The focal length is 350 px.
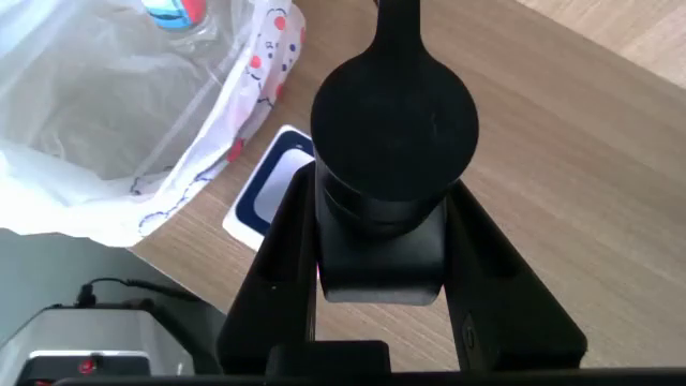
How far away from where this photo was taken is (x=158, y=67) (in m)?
0.391

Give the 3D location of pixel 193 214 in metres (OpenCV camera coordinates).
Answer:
(-0.155, 0.025, 0.364)

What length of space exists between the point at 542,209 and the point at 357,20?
0.982 ft

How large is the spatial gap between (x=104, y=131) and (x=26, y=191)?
114mm

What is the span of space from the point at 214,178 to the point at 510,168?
321 millimetres

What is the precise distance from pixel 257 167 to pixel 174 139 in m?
0.098

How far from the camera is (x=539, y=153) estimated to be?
0.383 metres

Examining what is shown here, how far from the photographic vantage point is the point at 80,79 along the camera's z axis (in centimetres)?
37.7

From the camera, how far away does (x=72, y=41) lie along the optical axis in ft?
1.225

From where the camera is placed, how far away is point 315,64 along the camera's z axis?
1.324 feet

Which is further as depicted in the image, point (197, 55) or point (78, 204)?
point (197, 55)

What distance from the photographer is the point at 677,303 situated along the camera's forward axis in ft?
1.158

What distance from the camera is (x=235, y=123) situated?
32.6cm

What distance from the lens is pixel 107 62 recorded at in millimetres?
382

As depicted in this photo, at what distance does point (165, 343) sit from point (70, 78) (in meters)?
0.670

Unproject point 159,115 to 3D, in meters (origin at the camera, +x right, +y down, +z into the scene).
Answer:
(-0.201, -0.084, 0.382)

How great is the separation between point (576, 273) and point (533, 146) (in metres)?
0.141

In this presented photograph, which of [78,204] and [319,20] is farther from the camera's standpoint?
[319,20]

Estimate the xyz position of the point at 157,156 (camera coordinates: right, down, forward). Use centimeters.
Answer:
(-19.7, -3.8, 37.2)

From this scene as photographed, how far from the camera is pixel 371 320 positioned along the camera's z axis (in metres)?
0.342
